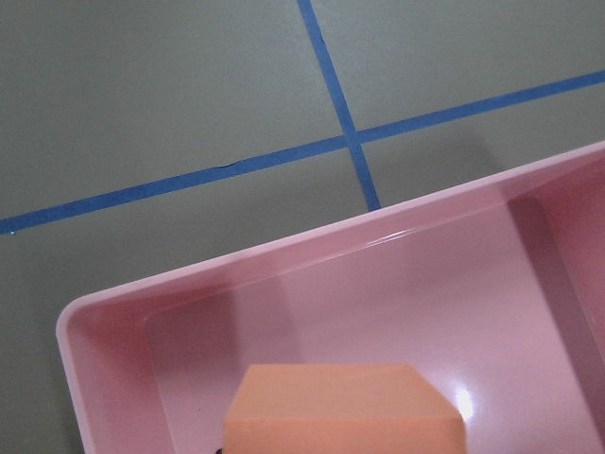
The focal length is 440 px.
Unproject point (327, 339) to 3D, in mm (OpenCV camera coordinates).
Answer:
(17, 76, 302)

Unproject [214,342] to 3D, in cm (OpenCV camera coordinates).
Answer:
(-5.9, 7.6, 29.4)

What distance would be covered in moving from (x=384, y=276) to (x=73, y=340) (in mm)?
200

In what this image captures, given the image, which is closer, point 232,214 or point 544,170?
point 544,170

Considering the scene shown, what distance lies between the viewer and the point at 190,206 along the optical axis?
0.311 m

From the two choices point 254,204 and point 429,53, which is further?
point 429,53

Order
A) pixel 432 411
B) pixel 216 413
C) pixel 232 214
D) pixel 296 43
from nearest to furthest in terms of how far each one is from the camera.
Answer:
pixel 432 411 < pixel 216 413 < pixel 232 214 < pixel 296 43

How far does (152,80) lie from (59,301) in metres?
0.168

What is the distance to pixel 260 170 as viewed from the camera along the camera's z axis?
1.051 ft

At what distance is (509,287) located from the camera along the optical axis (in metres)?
0.322

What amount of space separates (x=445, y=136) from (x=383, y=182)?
6.3cm

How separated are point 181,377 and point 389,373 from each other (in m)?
0.207

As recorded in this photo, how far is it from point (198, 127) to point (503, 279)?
0.249 metres

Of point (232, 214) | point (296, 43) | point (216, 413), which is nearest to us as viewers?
point (216, 413)

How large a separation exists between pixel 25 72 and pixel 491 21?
363 mm

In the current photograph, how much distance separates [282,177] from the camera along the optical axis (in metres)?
0.321

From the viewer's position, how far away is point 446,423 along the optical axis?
0.093 meters

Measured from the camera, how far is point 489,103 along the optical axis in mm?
350

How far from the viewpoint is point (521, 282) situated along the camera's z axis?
0.323 metres

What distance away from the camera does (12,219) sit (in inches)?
11.65

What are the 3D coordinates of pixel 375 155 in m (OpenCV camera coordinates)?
(0.055, -0.055, 0.332)

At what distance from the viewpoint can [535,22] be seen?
36.7cm
